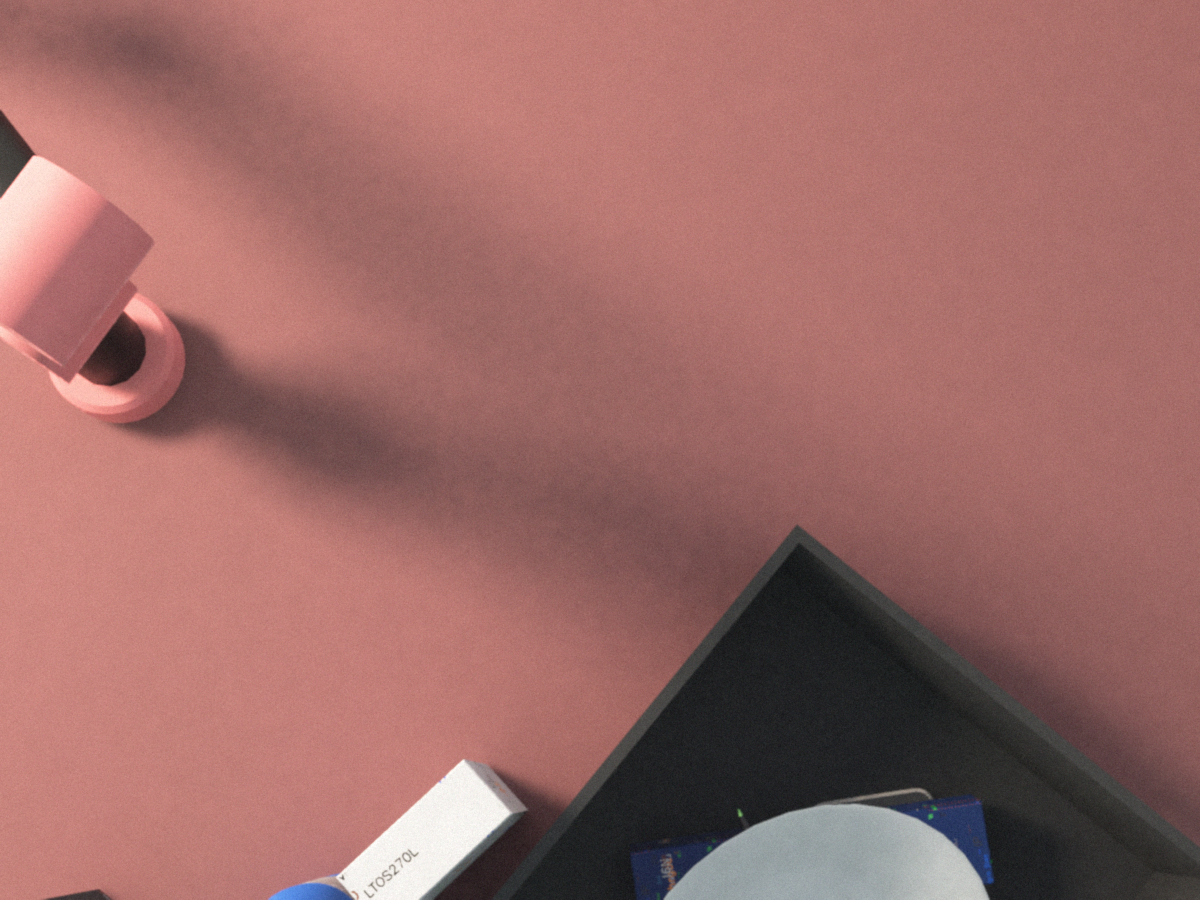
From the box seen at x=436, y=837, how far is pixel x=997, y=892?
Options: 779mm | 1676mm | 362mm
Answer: 362mm
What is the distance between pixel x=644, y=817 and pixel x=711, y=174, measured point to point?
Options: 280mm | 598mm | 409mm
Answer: 409mm
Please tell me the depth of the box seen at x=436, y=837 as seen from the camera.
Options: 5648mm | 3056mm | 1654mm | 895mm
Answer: 895mm
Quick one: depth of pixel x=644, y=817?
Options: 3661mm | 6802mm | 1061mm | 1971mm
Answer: 1061mm
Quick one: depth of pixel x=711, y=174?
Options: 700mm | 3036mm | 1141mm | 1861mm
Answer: 1141mm
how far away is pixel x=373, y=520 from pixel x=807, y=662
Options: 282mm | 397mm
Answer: 282mm
